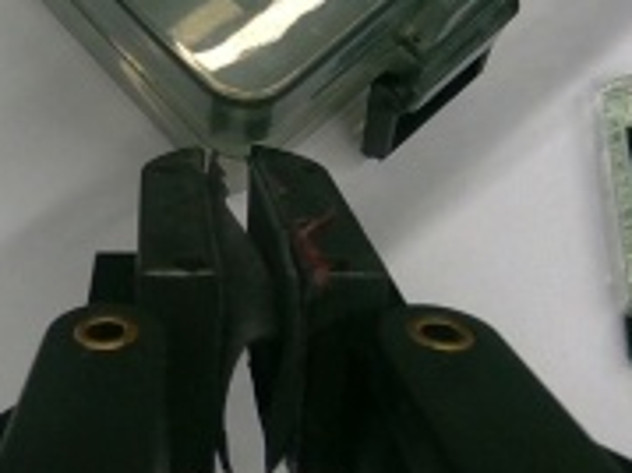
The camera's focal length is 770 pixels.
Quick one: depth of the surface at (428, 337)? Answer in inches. 3.0 inches
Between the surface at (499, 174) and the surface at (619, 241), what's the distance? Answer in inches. 0.9 inches
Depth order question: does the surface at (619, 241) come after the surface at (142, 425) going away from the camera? Yes
